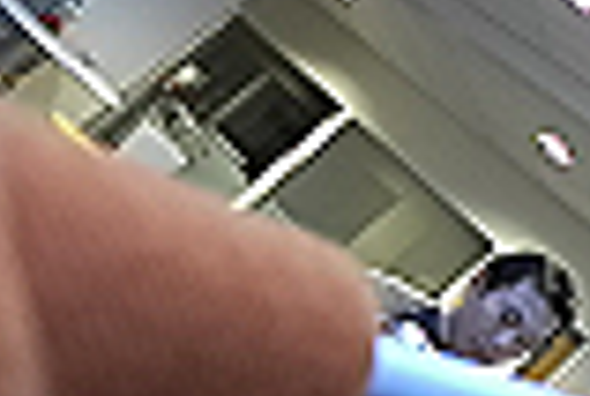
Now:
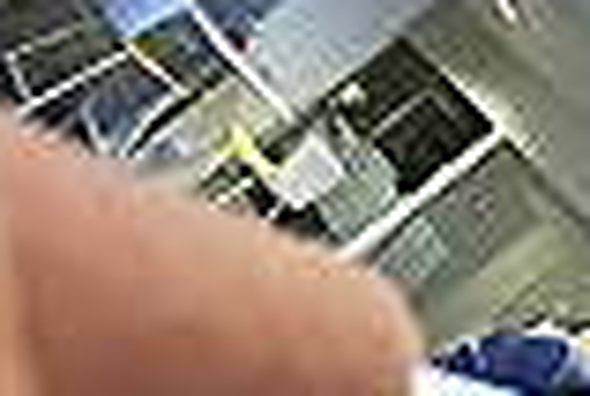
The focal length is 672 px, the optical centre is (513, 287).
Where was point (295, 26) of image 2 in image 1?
[116, 7]
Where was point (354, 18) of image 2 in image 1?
out of view
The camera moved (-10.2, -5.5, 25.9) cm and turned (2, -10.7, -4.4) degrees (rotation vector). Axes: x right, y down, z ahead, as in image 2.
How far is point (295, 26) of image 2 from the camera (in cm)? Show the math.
Match in image 1: (116, 7)
Lens distortion: small
Without the rotation = (116, 7) rotated by (-2, 10.7, 4.4) degrees = (293, 33)
Disparity in y = 33 - 26 = 7 px, too small to triangulate
Estimated depth ≈ 348.7 cm
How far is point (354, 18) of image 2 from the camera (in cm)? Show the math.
Match in image 1: out of view, so can't triangulate
Estimated depth ≈ 364.0 cm
